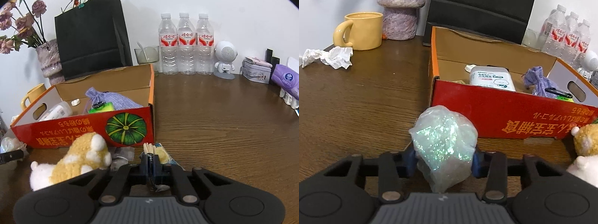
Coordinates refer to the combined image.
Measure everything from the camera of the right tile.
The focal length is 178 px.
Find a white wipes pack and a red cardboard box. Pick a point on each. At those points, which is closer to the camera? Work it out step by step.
White wipes pack: pixel (491, 78), depth ≈ 23.9 cm
Red cardboard box: pixel (515, 117), depth ≈ 18.5 cm
Comparison: 18.5 < 23.9
Closer: red cardboard box
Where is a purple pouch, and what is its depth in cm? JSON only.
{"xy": [541, 80], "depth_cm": 28.3}
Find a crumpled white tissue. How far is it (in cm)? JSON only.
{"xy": [328, 57], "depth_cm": 28.1}
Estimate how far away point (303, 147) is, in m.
0.141
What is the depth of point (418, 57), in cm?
37.2
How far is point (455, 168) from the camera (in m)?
0.113
